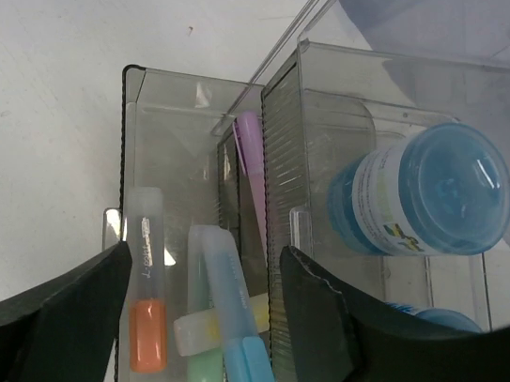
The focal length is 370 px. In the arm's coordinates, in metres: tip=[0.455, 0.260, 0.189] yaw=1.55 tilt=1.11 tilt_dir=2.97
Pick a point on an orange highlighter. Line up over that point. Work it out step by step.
Orange highlighter: pixel (146, 302)
Going straight down, the gripper lands at: (168, 266)
Gap right in the image ≈ -0.013 m
Gap up in the image ≈ -0.022 m
Image right, in the arm's axes = (cos(yaw), sin(yaw)) = (cos(1.55), sin(1.55)) = (0.021, 1.000)
Image up, in the arm's axes = (-sin(yaw), cos(yaw)) = (-1.000, 0.021)
Move = gap right * image right + gap up * image up = -0.013 * (0.021, 1.000) + (-0.022) * (-1.000, 0.021) = (0.022, -0.013) m
Target = tip + move = (0.455, 0.260) + (0.022, -0.013) = (0.477, 0.247) m
Distance to move = sqrt(0.022^2 + (-0.013)^2) = 0.026 m
Lined up before moving (within 0.02 m)? 0.026 >= 0.02, so no
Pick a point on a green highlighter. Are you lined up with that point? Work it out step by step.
Green highlighter: pixel (202, 381)
Going straight down, the gripper lands at: (168, 266)
Gap right in the image ≈ 0.024 m
Gap up in the image ≈ -0.071 m
Image right, in the arm's axes = (cos(yaw), sin(yaw)) = (cos(1.55), sin(1.55)) = (0.021, 1.000)
Image up, in the arm's axes = (-sin(yaw), cos(yaw)) = (-1.000, 0.021)
Move = gap right * image right + gap up * image up = 0.024 * (0.021, 1.000) + (-0.071) * (-1.000, 0.021) = (0.072, 0.023) m
Target = tip + move = (0.455, 0.260) + (0.072, 0.023) = (0.527, 0.283) m
Distance to move = sqrt(0.072^2 + 0.023^2) = 0.076 m
Lined up (within 0.02 m)? 0.076 >= 0.02, so no
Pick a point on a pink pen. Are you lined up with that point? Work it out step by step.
Pink pen: pixel (250, 151)
Going straight down, the gripper lands at: (168, 266)
Gap right in the image ≈ 0.054 m
Gap up in the image ≈ 0.081 m
Image right, in the arm's axes = (cos(yaw), sin(yaw)) = (cos(1.55), sin(1.55)) = (0.021, 1.000)
Image up, in the arm's axes = (-sin(yaw), cos(yaw)) = (-1.000, 0.021)
Move = gap right * image right + gap up * image up = 0.054 * (0.021, 1.000) + 0.081 * (-1.000, 0.021) = (-0.080, 0.056) m
Target = tip + move = (0.455, 0.260) + (-0.080, 0.056) = (0.375, 0.316) m
Distance to move = sqrt((-0.080)^2 + 0.056^2) = 0.098 m
Lined up (within 0.02 m)? 0.098 >= 0.02, so no
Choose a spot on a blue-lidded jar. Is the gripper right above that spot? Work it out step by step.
Blue-lidded jar: pixel (431, 203)
Going straight down, the gripper lands at: (168, 266)
Gap right in the image ≈ 0.102 m
Gap up in the image ≈ 0.026 m
Image right, in the arm's axes = (cos(yaw), sin(yaw)) = (cos(1.55), sin(1.55)) = (0.021, 1.000)
Image up, in the arm's axes = (-sin(yaw), cos(yaw)) = (-1.000, 0.021)
Move = gap right * image right + gap up * image up = 0.102 * (0.021, 1.000) + 0.026 * (-1.000, 0.021) = (-0.024, 0.103) m
Target = tip + move = (0.455, 0.260) + (-0.024, 0.103) = (0.431, 0.363) m
Distance to move = sqrt((-0.024)^2 + 0.103^2) = 0.106 m
Lined up (within 0.02 m)? 0.106 >= 0.02, so no
